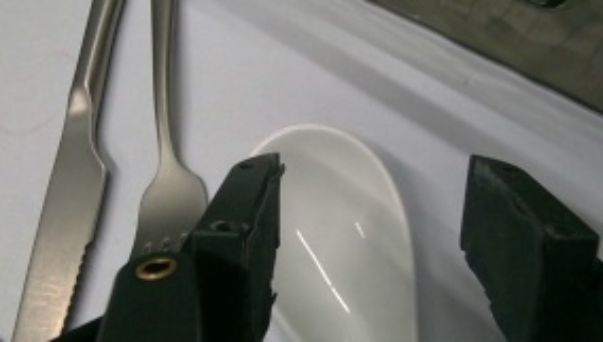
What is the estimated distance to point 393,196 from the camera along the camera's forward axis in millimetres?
112

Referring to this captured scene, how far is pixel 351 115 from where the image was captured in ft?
0.464

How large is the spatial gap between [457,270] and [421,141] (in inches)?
1.48

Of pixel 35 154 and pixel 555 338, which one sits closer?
pixel 555 338

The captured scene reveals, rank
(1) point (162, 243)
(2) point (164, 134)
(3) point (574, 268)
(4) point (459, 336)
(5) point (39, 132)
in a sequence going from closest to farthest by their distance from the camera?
1. (3) point (574, 268)
2. (4) point (459, 336)
3. (1) point (162, 243)
4. (2) point (164, 134)
5. (5) point (39, 132)

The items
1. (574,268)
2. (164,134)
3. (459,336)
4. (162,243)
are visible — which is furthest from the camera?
(164,134)

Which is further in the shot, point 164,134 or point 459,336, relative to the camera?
point 164,134

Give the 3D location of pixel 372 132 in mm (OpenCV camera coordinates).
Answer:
(21, -11, 136)

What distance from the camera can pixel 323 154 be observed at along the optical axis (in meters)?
0.124

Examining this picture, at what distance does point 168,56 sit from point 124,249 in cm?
7.2

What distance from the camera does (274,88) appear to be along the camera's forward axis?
0.508ft

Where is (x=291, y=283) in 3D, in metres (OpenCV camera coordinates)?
(-0.002, 0.026, 0.108)

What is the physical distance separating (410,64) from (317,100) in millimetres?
32

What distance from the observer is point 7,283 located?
0.152 meters

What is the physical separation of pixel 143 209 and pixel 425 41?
0.105 meters

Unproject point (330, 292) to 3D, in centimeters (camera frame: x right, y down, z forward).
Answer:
(0.6, 2.7, 10.3)

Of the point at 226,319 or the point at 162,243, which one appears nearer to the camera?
the point at 226,319

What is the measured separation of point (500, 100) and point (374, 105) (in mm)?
36

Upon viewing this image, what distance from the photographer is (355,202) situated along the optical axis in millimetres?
112

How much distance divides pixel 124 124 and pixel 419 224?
0.366 ft

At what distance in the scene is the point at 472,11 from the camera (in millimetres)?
123

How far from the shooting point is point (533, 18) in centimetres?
10.8

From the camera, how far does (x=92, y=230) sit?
15.0cm
